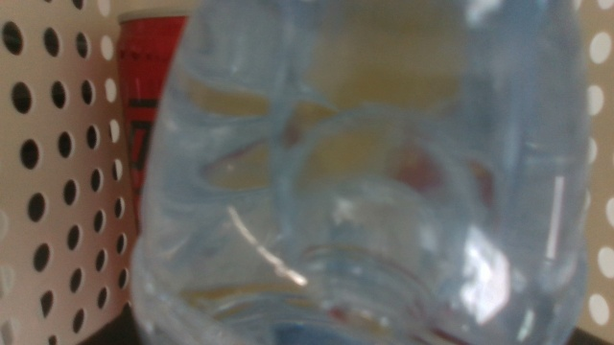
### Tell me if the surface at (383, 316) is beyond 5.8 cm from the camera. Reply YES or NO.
YES

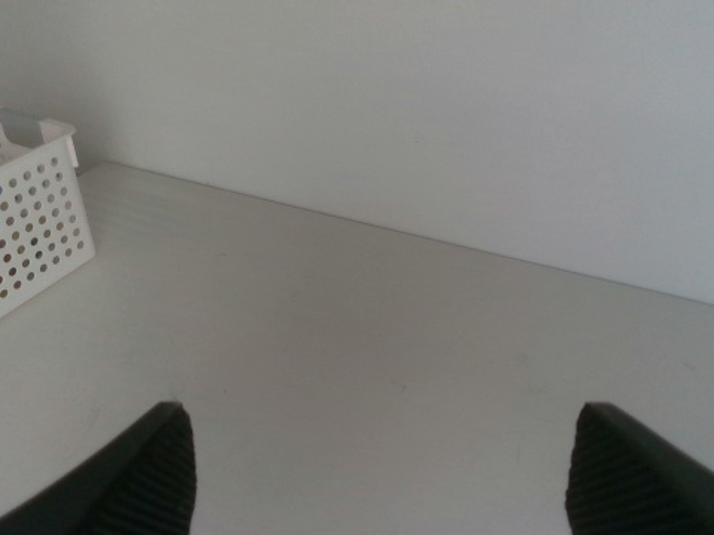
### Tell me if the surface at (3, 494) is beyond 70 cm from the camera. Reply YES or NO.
NO

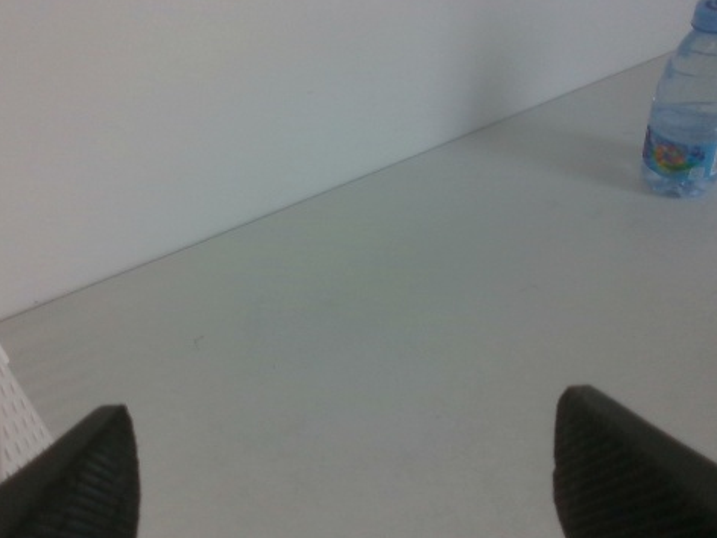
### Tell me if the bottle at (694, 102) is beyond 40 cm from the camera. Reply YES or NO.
YES

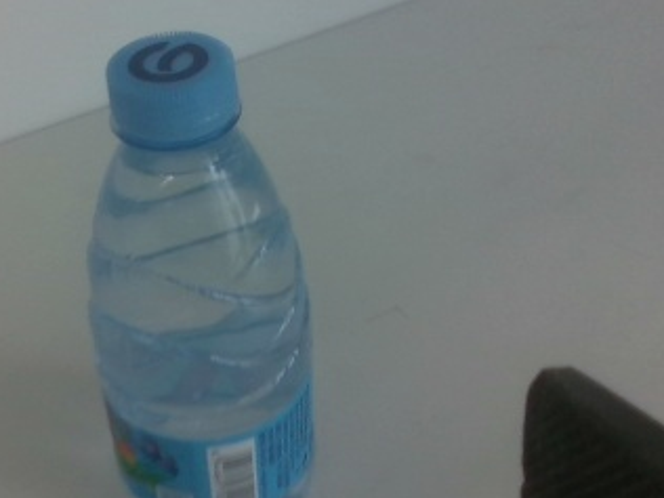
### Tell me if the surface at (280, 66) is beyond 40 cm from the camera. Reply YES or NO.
YES

